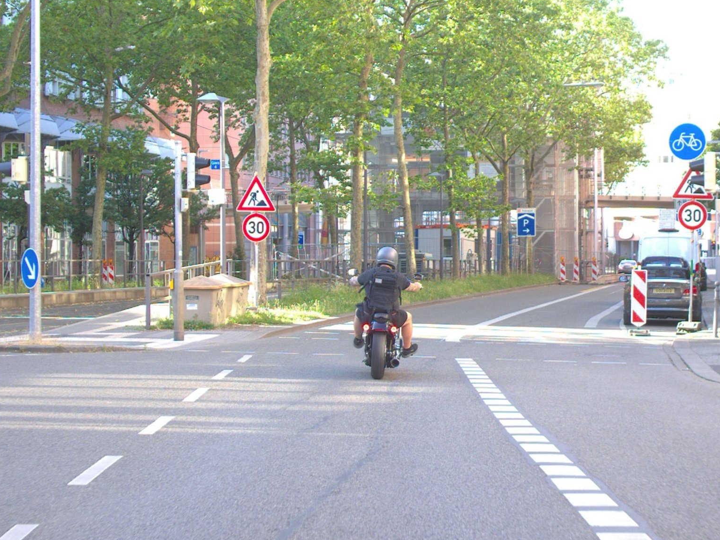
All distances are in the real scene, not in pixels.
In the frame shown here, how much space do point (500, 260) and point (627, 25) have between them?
1334 cm

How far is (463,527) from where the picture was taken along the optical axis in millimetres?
8560

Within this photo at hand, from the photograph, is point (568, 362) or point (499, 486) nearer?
point (499, 486)

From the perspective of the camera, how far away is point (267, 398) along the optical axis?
16.5 m

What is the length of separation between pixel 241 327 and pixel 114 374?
34.4 feet

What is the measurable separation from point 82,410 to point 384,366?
451cm

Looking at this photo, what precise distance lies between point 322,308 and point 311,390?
19.0m

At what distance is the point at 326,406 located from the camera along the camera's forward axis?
623 inches

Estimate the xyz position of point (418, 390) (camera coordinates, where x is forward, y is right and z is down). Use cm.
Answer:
(1767, 64, 132)

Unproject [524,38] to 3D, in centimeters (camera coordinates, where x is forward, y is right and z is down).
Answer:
(5594, 572, -798)

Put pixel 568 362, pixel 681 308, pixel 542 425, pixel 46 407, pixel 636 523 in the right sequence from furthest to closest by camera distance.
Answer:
pixel 681 308, pixel 568 362, pixel 46 407, pixel 542 425, pixel 636 523

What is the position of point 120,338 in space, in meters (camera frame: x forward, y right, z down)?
(27.01, -4.00, 1.14)

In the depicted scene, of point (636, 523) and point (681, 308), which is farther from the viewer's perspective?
point (681, 308)

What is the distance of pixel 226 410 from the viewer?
15334mm

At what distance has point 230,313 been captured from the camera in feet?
98.0

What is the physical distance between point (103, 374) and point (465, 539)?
11.5 m

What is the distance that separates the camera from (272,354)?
23.6 metres

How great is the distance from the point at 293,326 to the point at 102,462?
18.5 metres

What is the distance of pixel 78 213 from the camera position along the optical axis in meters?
77.9

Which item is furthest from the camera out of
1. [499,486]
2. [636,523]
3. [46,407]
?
[46,407]

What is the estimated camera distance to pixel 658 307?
31358 mm

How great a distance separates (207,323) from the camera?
98.0ft

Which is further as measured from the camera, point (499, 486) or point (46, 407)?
point (46, 407)
